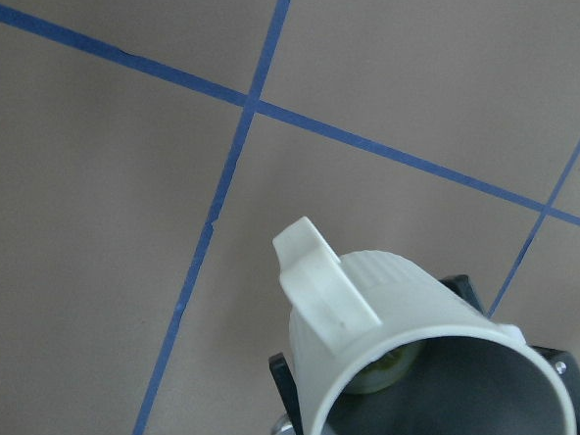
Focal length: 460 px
- the surface at (314, 359) → the surface at (459, 27) length: 353 mm
- estimated depth of the surface at (459, 27): 406 mm
- depth reading for the surface at (314, 359): 166 mm
